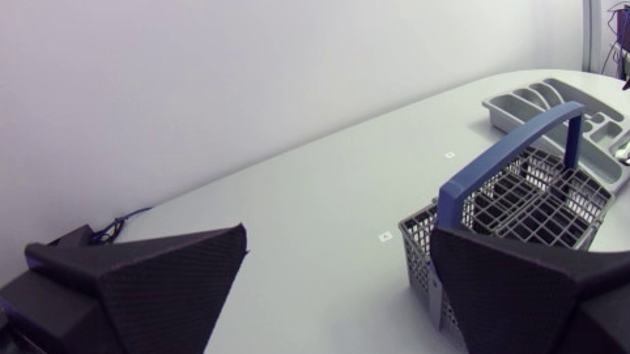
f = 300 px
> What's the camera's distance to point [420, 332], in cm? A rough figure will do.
30
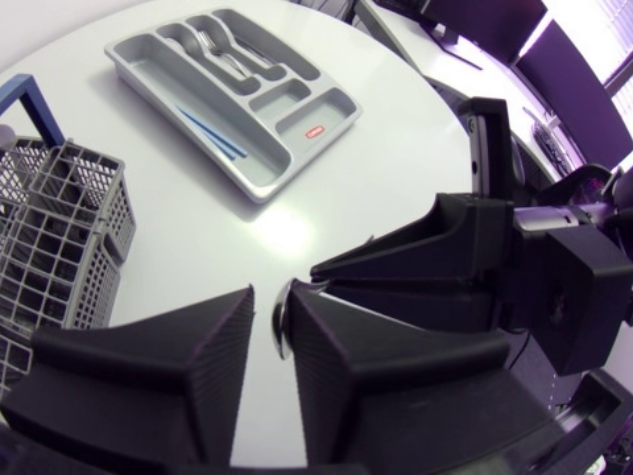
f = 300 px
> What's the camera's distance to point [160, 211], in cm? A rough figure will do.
31
